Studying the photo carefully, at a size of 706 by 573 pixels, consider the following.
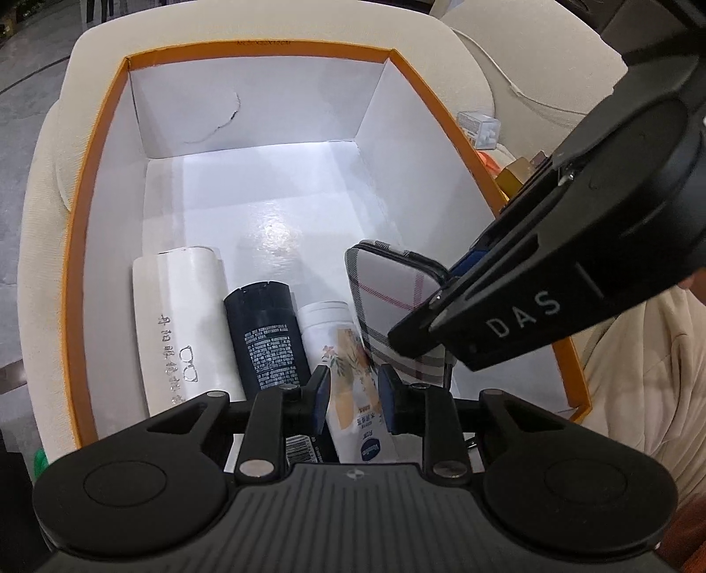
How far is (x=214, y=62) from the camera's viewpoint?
0.593ft

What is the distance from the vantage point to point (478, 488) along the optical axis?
0.055 metres

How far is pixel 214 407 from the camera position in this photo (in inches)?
3.36

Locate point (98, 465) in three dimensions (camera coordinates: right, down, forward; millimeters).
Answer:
(-55, 36, 47)

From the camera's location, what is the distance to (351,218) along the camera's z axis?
0.280 m

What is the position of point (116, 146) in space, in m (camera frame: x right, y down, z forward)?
(-0.156, -0.098, 0.154)

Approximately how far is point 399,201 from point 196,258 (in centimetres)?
16.4

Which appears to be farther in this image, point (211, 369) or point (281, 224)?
point (281, 224)

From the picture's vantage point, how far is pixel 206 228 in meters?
0.240

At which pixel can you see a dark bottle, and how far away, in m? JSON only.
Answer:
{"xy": [264, 340], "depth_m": 0.177}

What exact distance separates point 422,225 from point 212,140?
19.9 centimetres

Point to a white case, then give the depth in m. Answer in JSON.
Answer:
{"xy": [176, 318], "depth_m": 0.176}

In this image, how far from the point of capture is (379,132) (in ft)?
0.867

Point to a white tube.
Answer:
(348, 366)

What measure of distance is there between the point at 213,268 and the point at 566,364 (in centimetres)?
22.0

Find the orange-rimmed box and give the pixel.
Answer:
(101, 185)

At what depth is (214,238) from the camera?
0.786 ft

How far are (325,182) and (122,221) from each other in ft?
0.587

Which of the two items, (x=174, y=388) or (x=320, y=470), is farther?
(x=174, y=388)

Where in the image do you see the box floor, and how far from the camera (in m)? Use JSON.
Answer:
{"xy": [282, 229], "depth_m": 0.259}

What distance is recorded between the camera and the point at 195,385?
0.162 m

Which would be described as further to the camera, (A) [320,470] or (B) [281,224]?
(B) [281,224]
